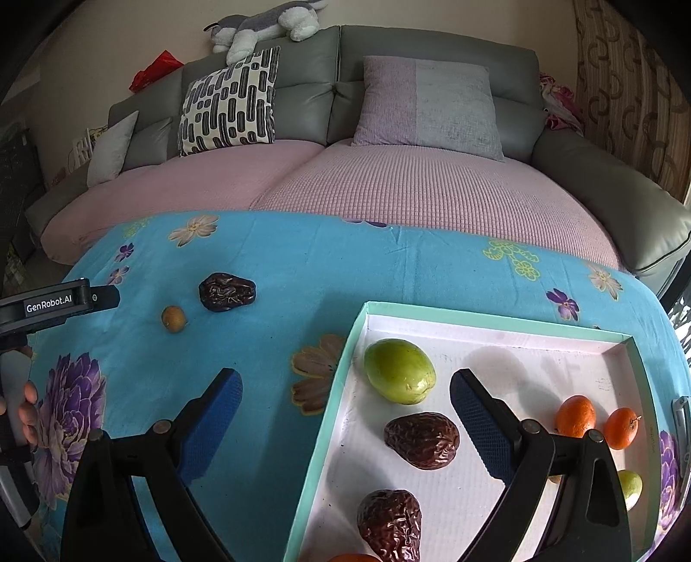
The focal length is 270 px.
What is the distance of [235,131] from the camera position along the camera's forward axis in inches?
25.80

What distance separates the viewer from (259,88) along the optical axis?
62.8cm

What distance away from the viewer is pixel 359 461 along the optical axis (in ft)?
0.459

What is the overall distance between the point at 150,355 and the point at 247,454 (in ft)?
0.457

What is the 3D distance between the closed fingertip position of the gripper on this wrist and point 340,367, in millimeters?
30

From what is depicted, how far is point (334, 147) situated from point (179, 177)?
1.413 feet

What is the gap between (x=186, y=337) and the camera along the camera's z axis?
0.698ft

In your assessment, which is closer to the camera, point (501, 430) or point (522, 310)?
point (501, 430)

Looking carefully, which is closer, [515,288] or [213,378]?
[213,378]

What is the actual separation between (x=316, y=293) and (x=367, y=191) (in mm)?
233

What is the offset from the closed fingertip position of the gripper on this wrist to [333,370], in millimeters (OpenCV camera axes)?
(-9, 17, 61)

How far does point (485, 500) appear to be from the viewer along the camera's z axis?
0.110 metres

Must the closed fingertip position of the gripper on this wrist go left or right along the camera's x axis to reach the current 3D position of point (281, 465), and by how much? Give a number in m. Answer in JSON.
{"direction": "left", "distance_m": 0.041}

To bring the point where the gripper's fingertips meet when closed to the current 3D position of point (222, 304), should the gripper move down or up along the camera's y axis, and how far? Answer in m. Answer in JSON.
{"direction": "up", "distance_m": 0.030}

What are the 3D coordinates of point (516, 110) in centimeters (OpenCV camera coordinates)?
(58.2, -63.1, 58.0)

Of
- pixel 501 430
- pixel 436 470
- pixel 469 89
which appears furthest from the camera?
pixel 469 89

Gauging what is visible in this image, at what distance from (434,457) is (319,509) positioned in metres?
0.073

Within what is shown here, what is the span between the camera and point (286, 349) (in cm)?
20.4

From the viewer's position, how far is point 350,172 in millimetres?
453

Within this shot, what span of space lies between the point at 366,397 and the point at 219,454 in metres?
0.111

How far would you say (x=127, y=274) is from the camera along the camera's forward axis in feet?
0.914

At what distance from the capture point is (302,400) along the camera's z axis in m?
0.174

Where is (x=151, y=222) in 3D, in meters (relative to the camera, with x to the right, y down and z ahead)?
(-0.345, -0.134, 0.369)

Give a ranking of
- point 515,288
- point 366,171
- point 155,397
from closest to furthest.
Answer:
point 155,397
point 515,288
point 366,171

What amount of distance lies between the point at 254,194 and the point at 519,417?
0.548 m

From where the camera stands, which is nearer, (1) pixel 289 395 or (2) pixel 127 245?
(1) pixel 289 395

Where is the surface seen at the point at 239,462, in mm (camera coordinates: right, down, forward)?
(-68, 108, 139)
